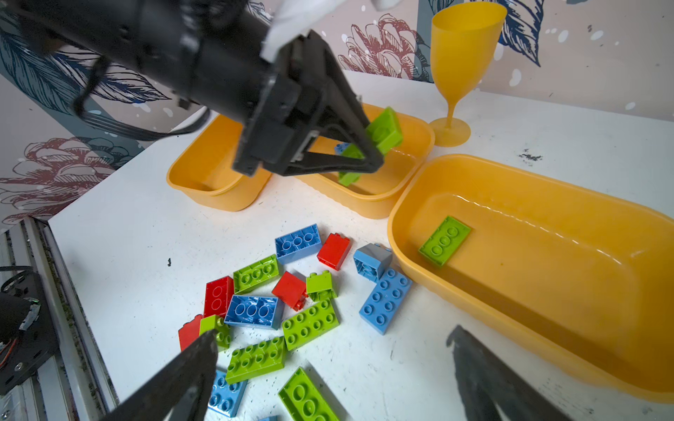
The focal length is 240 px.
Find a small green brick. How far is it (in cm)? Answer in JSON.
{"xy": [450, 234], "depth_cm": 30.1}
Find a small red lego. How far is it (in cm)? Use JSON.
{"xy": [218, 288], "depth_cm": 31.9}
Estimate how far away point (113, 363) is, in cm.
30.9
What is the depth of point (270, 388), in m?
0.26
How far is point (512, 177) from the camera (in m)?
0.28
